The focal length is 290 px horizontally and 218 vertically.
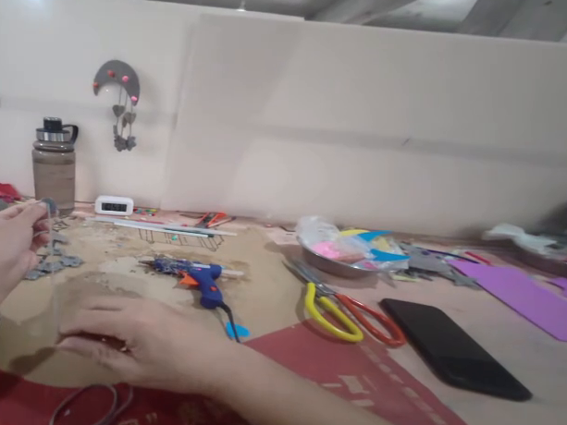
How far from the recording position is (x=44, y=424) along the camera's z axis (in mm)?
149

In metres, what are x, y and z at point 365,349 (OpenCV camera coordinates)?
(0.085, 0.207, 0.394)

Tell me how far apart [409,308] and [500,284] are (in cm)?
29.8

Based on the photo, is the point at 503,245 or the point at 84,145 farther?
the point at 503,245

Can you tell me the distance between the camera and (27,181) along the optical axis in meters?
0.529

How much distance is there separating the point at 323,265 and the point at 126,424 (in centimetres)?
48.2

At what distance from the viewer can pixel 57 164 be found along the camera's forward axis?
0.464 m

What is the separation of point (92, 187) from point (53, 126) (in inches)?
8.36

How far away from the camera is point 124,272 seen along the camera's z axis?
37.2cm

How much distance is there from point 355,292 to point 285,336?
0.216 m

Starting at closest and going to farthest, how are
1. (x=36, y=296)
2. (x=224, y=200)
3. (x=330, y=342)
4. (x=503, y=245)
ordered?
(x=36, y=296)
(x=330, y=342)
(x=224, y=200)
(x=503, y=245)

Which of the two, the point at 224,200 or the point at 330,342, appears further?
the point at 224,200

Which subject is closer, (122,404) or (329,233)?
(122,404)

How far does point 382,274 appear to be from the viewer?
26.08 inches

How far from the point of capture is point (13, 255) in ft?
0.656

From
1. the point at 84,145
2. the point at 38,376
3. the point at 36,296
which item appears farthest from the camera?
the point at 84,145

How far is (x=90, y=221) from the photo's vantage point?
1.640 feet

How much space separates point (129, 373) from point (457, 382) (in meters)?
0.373

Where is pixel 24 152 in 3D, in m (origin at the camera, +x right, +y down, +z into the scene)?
(-0.550, -0.194, 0.508)

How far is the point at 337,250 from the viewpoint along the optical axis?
1.976 feet

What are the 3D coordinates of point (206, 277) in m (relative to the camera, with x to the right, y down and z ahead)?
(-0.097, 0.119, 0.400)

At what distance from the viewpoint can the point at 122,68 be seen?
1.468 feet

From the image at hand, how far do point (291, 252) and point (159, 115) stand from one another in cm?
44.1
